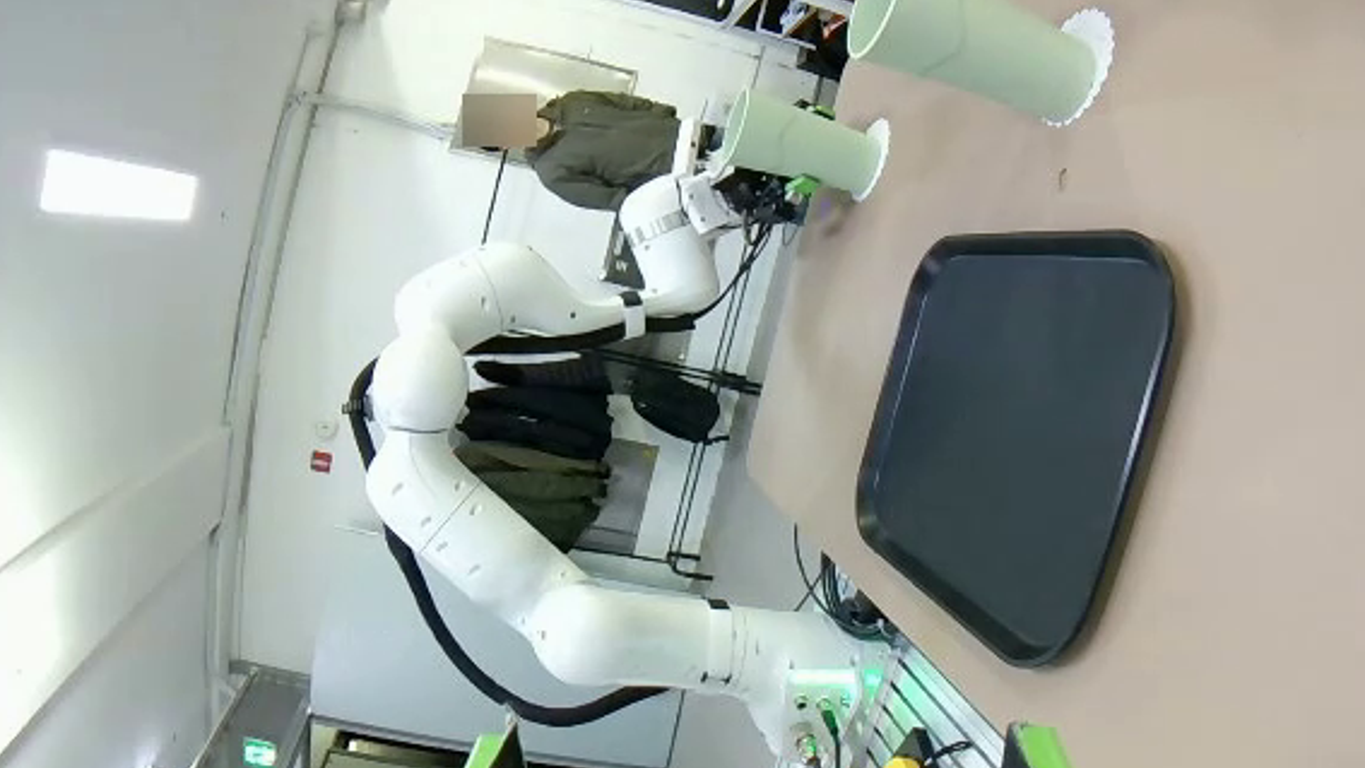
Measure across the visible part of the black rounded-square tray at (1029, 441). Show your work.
Actual span: about 26.5 cm
Opposite edges: (960, 621), (1068, 231)
Apparent span = sqrt((1068 - 960)^2 + (621 - 231)^2) = 405 px
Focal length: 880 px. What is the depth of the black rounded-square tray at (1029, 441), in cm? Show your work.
Distance from the camera = focal length * actual span / apparent span = 880 * 26.5 / 405 = 57.6 cm
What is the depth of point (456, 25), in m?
3.805
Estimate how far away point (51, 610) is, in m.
2.254
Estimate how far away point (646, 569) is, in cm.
445.5
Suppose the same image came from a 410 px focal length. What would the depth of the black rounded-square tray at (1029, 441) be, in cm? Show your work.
Distance from the camera = focal length * actual span / apparent span = 410 * 26.5 / 405 = 26.8 cm
